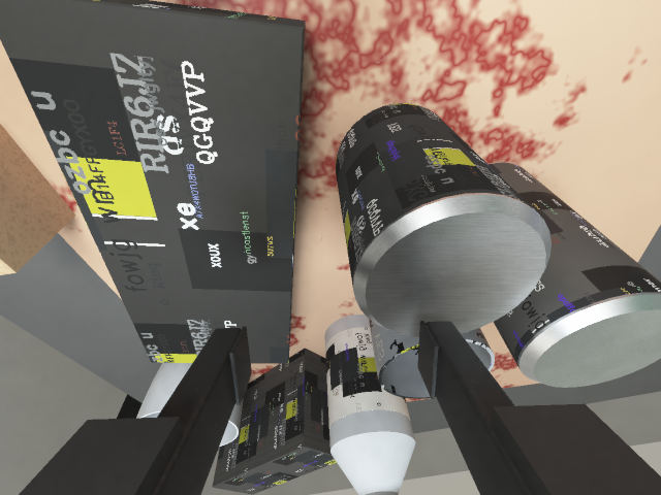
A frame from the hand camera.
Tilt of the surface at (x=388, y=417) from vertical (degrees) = 0
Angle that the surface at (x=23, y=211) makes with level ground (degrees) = 90
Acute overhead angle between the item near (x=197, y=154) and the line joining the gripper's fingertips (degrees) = 82
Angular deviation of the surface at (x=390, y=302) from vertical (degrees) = 90
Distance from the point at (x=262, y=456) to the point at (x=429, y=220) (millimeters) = 290
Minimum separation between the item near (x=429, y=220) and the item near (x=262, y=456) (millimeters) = 179
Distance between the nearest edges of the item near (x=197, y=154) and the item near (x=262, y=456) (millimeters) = 35
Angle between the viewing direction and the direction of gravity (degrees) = 40
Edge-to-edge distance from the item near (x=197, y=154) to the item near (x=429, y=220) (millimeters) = 23
